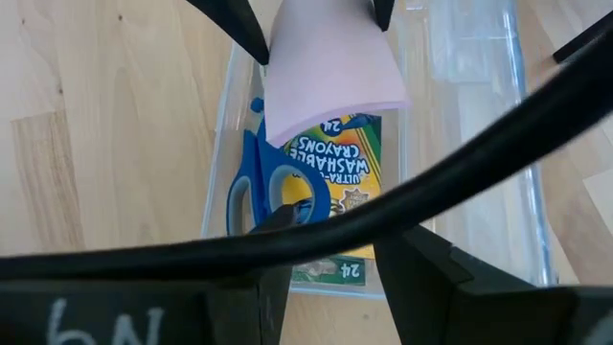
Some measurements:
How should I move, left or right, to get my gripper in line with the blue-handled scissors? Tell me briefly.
I'm going with left.
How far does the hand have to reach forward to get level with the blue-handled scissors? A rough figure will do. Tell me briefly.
That'd be 0.08 meters.
